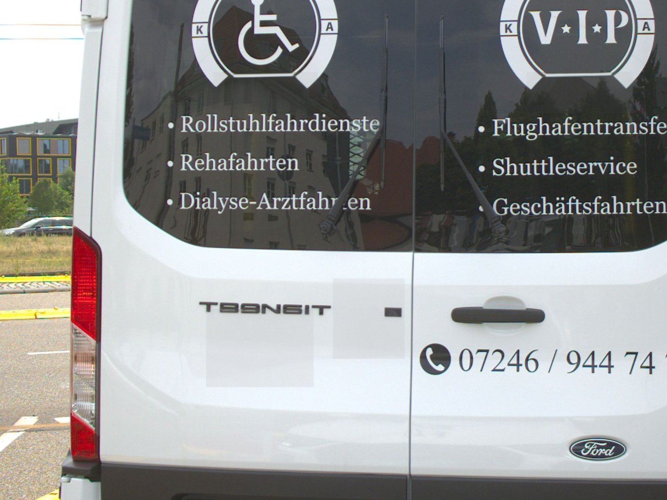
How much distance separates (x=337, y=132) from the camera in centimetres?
387

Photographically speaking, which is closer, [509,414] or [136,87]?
[509,414]

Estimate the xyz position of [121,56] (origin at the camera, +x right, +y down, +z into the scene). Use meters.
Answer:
(-0.57, -0.52, 4.02)

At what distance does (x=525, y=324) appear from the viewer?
3829 millimetres

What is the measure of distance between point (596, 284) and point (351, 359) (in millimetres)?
654

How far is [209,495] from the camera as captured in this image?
152 inches

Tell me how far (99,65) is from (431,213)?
1000 millimetres

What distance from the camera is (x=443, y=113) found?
150 inches

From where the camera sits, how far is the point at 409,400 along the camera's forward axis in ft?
12.6

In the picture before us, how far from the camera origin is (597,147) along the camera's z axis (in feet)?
12.4

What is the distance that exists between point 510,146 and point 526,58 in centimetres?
24

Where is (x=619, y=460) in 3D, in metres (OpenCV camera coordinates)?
(0.72, 0.52, 3.73)

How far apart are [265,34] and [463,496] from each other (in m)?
1.29

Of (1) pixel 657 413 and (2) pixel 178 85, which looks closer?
(1) pixel 657 413

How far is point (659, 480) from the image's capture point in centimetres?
371

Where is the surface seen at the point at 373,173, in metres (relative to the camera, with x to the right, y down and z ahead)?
(0.10, -0.20, 3.85)

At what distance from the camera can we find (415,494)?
3.76m

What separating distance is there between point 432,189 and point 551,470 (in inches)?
30.4

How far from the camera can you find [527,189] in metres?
3.79

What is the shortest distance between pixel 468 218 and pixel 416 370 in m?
0.41
